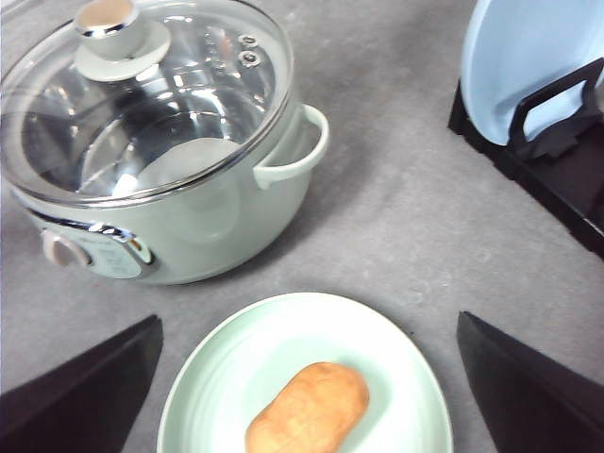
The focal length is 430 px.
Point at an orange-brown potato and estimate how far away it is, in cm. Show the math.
Position in the image: (307, 411)
Edges: (266, 407), (366, 407)
Span in the image = 366 - 266 = 100 px
Real span ≈ 6.6 cm
Depth = focal length × real span / span in the image = 430 × 6.6 / 100 = 28.4 cm
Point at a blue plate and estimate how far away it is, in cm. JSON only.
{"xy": [528, 48], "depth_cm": 39.3}
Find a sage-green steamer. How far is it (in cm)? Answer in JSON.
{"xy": [218, 222], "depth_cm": 31.4}
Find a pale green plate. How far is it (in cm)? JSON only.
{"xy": [237, 359], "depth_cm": 33.8}
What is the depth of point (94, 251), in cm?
30.8
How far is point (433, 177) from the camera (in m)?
0.43
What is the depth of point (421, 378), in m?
0.31
